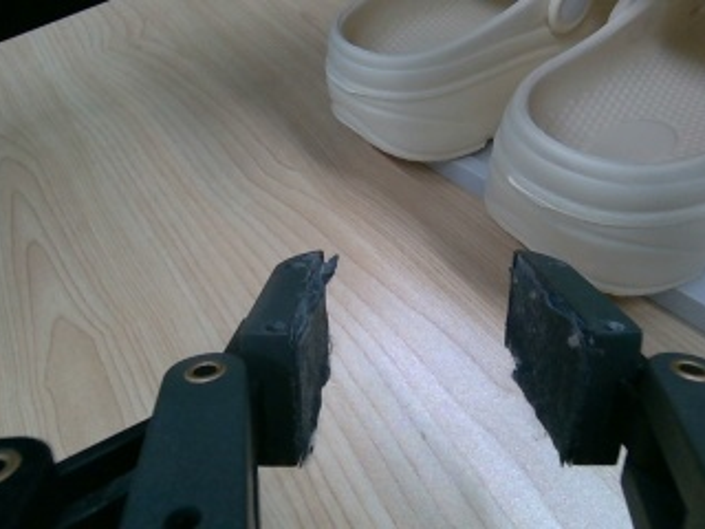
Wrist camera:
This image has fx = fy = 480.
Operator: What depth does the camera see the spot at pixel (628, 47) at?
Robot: Approx. 182 millimeters
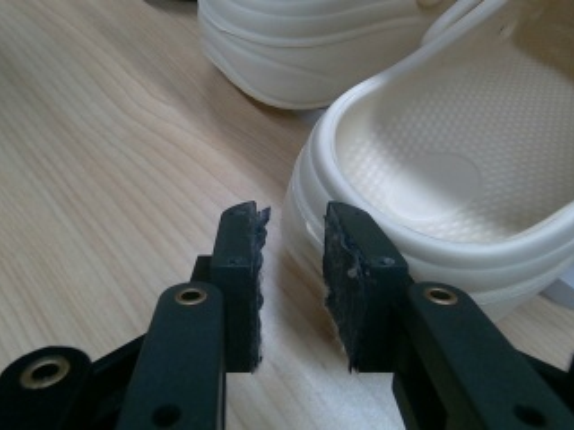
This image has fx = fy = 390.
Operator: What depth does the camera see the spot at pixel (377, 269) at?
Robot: Approx. 75 millimeters
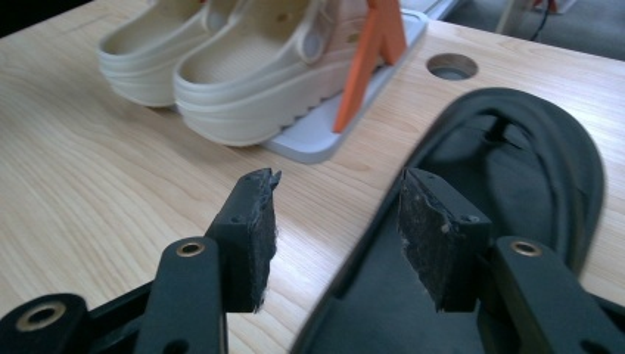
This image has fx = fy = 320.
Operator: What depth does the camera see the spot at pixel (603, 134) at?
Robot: Approx. 245 millimeters
